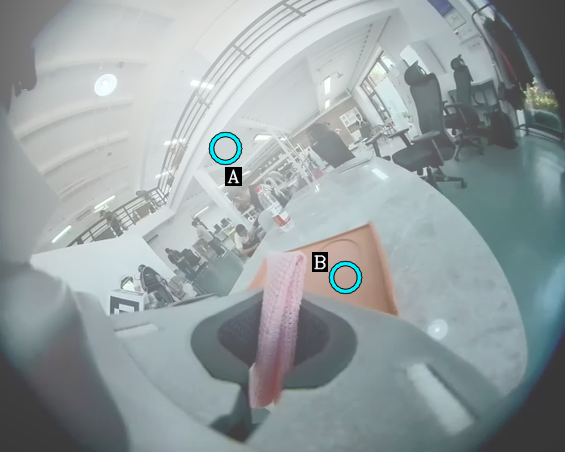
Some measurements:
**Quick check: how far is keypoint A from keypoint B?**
Roughly 169.1 in.

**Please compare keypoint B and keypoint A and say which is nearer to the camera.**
Keypoint B.

